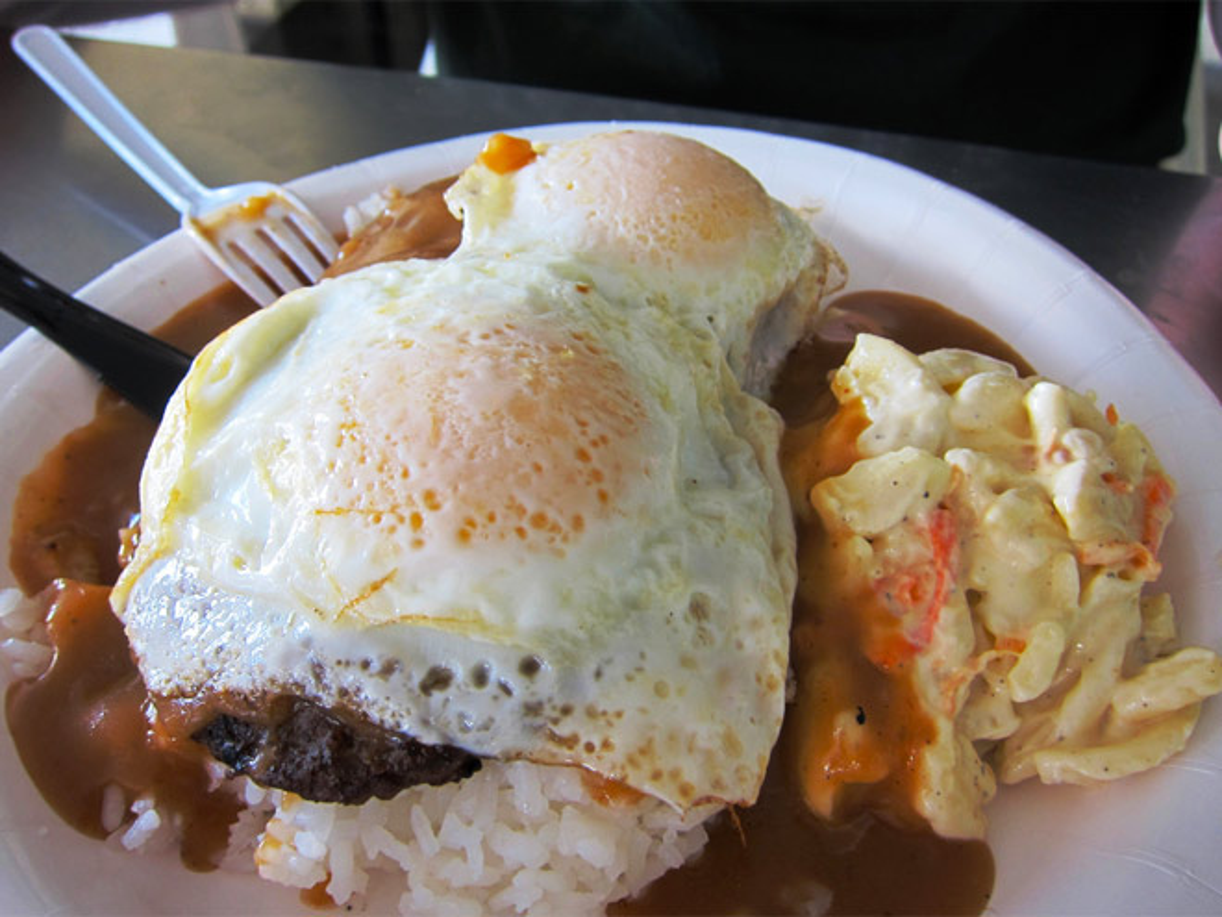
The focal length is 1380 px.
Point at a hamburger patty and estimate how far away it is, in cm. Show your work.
Pixel: (328, 754)
Endpoints: (191, 736), (473, 773)
Size in the image = √((473 - 191)² + (773 - 736)²) = 284 px
Actual size ≈ 4.2 cm
Distance from the camera = focal length · actual size / size in the image = 1380 · 4.2 / 284 = 20.4 cm
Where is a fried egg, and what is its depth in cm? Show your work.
Pixel: (474, 527)
Endpoints: (152, 449), (791, 593)
Size in the image = √((791 - 152)² + (593 - 449)²) = 655 px
Actual size ≈ 9.8 cm
Distance from the camera = focal length · actual size / size in the image = 1380 · 9.8 / 655 = 20.6 cm
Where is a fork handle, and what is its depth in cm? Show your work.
Pixel: (108, 115)
Endpoints: (21, 30), (197, 206)
Size in the image = √((197 - 21)² + (206 - 30)²) = 249 px
Actual size ≈ 6.3 cm
Distance from the camera = focal length · actual size / size in the image = 1380 · 6.3 / 249 = 34.9 cm
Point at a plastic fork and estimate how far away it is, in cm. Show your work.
Pixel: (210, 215)
Endpoints: (13, 37), (317, 278)
Size in the image = √((317 - 13)² + (278 - 37)²) = 388 px
Actual size ≈ 9.1 cm
Distance from the camera = focal length · actual size / size in the image = 1380 · 9.1 / 388 = 32.4 cm
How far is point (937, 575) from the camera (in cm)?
23.0
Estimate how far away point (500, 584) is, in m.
0.197
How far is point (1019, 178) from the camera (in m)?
0.375
